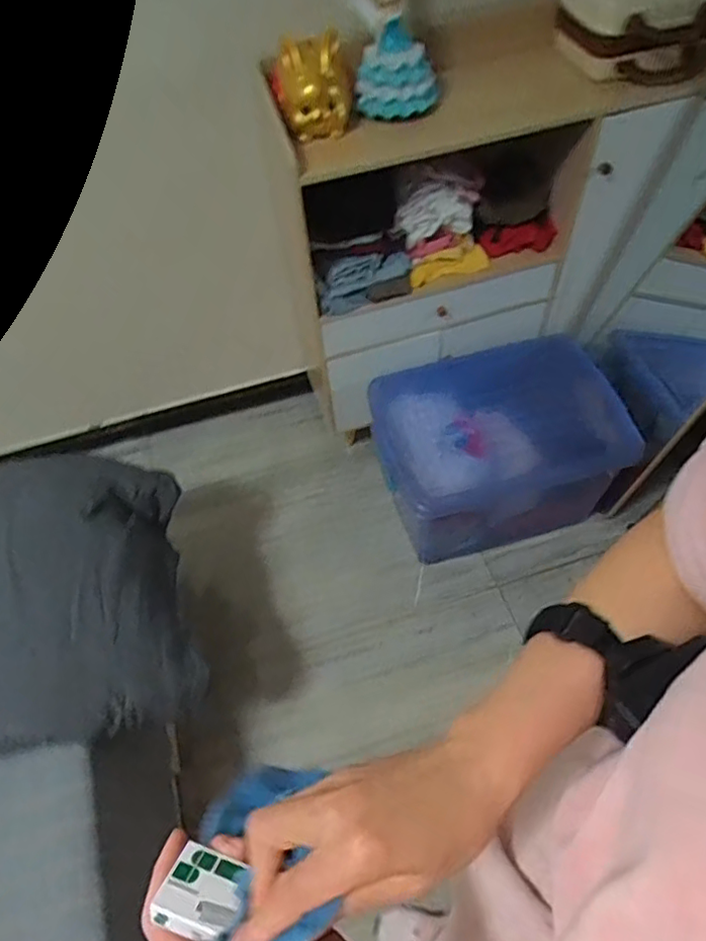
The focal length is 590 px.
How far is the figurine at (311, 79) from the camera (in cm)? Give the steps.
Edge pixels: (312, 36), (311, 141)
Real span ≈ 18.4 cm
Span in pixels = sqrt((312 - 311)^2 + (141 - 36)^2) = 105 px
Distance from the camera = focal length * real span / span in pixels = 590 * 18.4 / 105 = 103.4 cm
